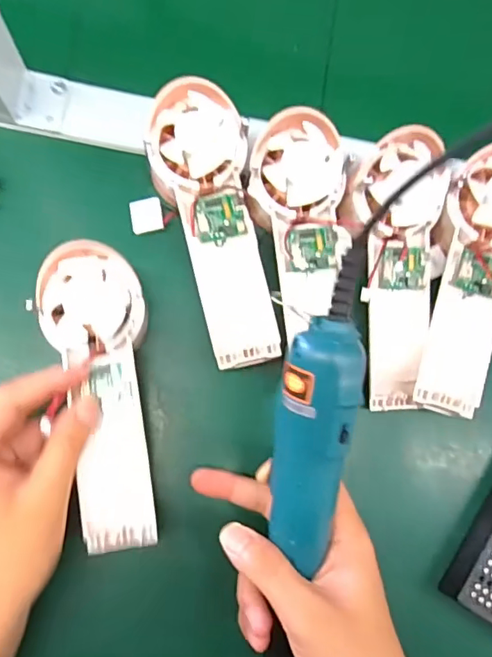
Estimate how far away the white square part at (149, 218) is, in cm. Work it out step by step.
Edges: (142, 199), (149, 233)
Physical size ≈ 2.4 cm
Apparent size = √((149 − 142)² + (233 − 199)²) = 35 px
Focal length ≈ 510 px
Depth = focal length × physical size ÷ apparent size = 510 × 2.4 ÷ 35 = 35.0 cm
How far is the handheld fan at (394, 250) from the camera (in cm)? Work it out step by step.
Edges: (400, 126), (400, 411)
Physical size ≈ 18.7 cm
Apparent size = 411 − 126 = 285 px
Depth = focal length × physical size ÷ apparent size = 510 × 18.7 ÷ 285 = 33.5 cm
